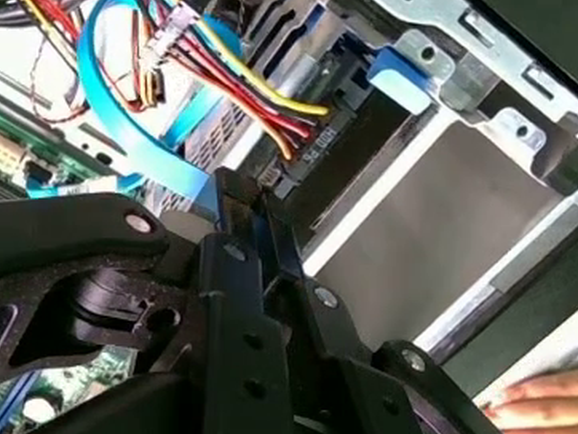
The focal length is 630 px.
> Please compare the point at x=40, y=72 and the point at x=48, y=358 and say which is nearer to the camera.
the point at x=48, y=358
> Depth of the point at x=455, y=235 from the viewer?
roughly 24.7 centimetres
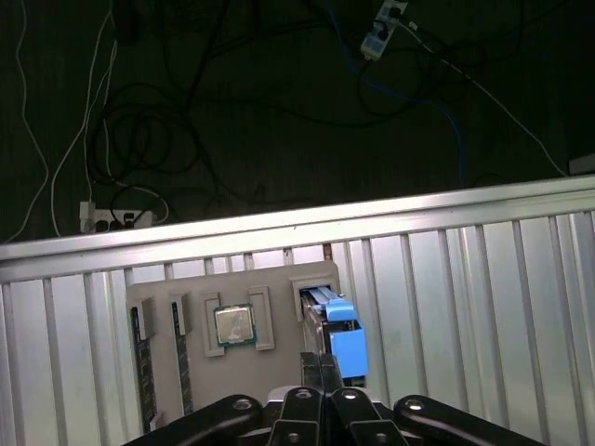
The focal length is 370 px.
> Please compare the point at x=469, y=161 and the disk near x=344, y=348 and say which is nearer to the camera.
the disk near x=344, y=348
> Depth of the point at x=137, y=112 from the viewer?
roughly 119.6 centimetres
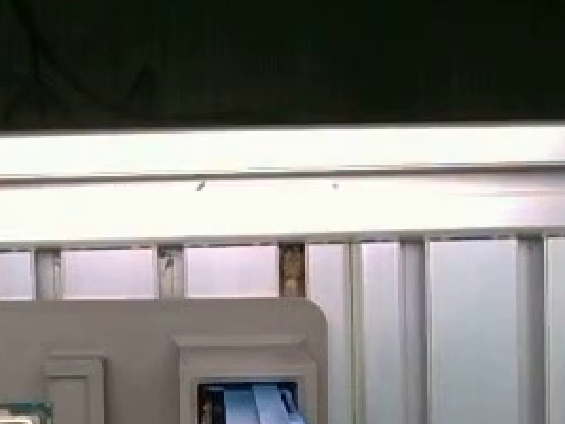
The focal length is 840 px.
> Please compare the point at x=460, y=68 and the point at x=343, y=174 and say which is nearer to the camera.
the point at x=343, y=174
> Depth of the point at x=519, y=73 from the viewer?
roughly 113.4 centimetres
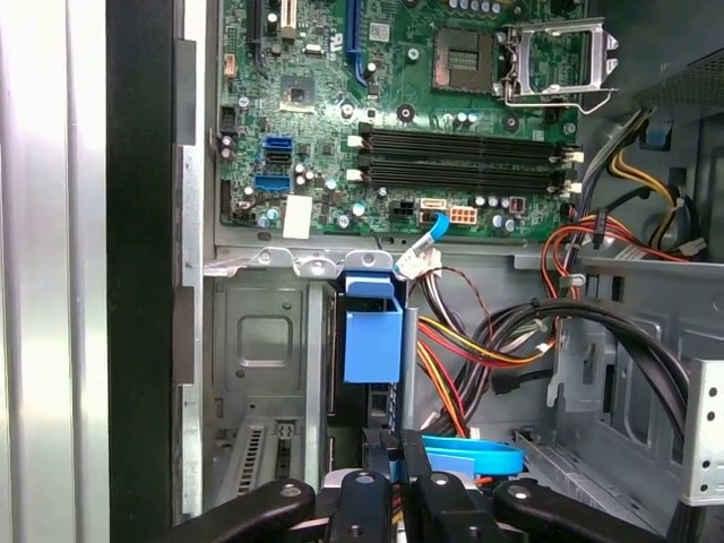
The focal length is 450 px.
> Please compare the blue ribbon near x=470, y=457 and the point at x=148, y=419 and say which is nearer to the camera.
the point at x=148, y=419
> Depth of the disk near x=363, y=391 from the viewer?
roughly 16.8 centimetres
